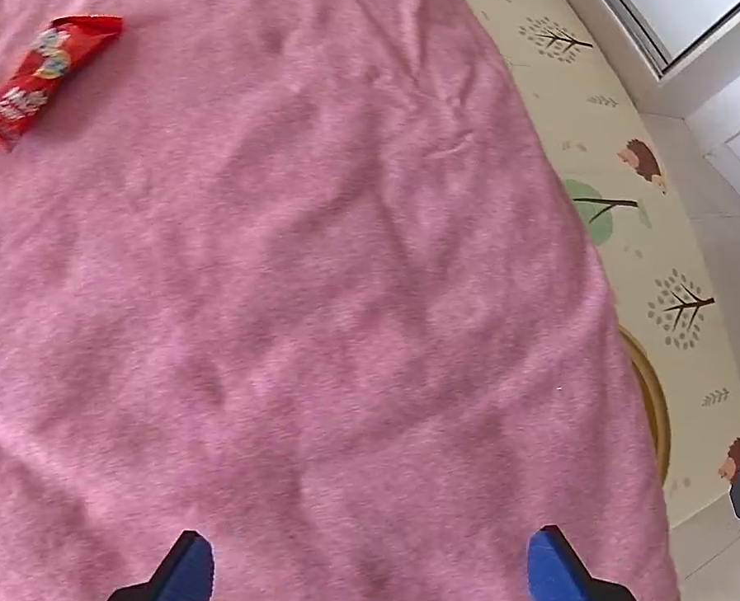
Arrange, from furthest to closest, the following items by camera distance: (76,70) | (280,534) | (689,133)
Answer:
(689,133) → (76,70) → (280,534)

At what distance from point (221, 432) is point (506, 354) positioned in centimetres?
14.5

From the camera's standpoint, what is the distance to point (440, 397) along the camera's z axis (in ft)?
0.776

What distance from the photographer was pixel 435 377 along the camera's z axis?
0.239m

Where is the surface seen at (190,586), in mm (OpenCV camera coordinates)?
(-40, 60, 92)

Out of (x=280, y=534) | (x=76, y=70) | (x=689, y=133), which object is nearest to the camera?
(x=280, y=534)

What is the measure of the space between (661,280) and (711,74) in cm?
62.7

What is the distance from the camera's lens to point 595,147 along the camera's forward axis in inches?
42.08

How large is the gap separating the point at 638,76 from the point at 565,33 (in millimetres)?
229

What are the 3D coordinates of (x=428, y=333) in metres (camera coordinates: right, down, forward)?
(0.028, 0.016, 0.246)

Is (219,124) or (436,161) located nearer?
(219,124)

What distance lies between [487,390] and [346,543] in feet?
0.333

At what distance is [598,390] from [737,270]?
1.233m

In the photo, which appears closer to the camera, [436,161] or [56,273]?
[56,273]

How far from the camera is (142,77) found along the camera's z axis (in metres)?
0.256

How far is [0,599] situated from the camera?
0.154 meters

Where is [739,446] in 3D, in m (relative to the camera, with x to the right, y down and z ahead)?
(0.880, 0.294, 0.933)

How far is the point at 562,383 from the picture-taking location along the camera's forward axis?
258mm

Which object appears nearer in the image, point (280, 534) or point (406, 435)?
point (280, 534)

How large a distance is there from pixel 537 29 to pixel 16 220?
4.383ft

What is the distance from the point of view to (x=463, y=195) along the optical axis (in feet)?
0.927

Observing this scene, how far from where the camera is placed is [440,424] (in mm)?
232

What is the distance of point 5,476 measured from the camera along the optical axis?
6.92 inches
